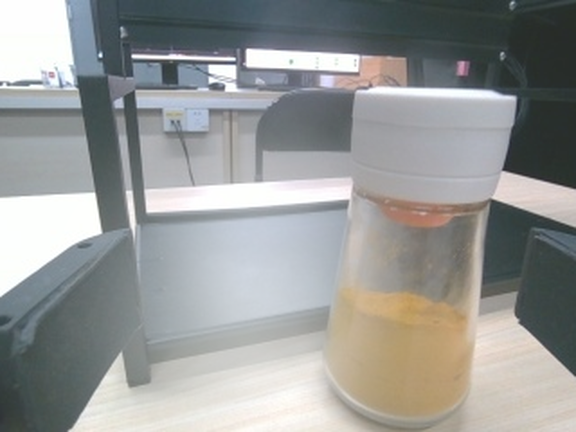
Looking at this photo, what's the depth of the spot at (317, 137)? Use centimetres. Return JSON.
{"estimate_cm": 115.8}
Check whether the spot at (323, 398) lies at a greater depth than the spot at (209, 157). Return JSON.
{"estimate": false}
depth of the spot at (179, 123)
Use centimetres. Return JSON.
{"estimate_cm": 150.9}
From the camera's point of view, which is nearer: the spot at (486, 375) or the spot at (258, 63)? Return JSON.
{"estimate": "spot at (486, 375)"}
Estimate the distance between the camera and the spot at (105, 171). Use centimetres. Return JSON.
{"estimate_cm": 17.8}
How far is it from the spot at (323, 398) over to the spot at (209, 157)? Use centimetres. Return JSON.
{"estimate_cm": 146.2}
